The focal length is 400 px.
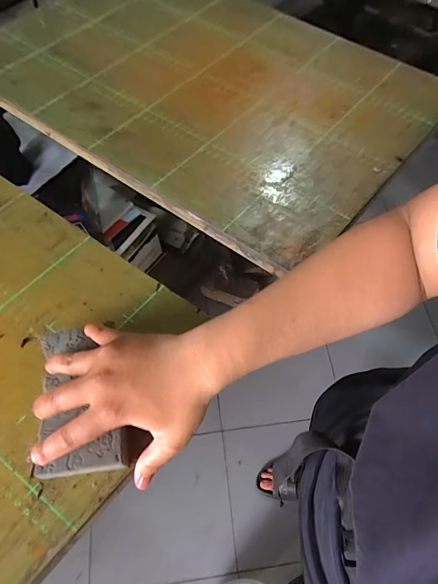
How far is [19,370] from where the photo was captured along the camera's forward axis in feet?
1.158

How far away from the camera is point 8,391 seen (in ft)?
1.120

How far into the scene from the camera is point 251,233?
43.3 cm

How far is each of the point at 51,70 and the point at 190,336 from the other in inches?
19.85

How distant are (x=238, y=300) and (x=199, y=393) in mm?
1158

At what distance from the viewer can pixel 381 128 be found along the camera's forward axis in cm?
52.3

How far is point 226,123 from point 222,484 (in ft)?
3.144

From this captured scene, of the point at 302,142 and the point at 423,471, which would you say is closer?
the point at 423,471

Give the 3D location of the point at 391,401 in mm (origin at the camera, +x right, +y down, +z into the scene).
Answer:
(117, 75, 249)

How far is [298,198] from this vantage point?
0.463 m

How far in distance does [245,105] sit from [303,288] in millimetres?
355

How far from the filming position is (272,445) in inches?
45.87

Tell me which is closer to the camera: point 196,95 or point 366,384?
point 366,384

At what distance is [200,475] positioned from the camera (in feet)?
3.637

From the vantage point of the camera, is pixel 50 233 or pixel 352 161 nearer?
pixel 50 233

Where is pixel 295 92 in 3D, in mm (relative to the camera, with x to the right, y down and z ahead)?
(105, -255, 574)

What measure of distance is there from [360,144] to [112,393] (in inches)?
16.35

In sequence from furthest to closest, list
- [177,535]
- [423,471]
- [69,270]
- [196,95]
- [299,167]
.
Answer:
1. [177,535]
2. [196,95]
3. [299,167]
4. [69,270]
5. [423,471]

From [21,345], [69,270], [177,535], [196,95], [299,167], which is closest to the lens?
[21,345]

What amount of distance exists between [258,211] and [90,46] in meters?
0.385

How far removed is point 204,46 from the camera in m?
0.627

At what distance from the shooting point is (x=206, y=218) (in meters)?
0.449

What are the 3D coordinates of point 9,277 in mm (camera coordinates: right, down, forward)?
(-200, -8, 413)
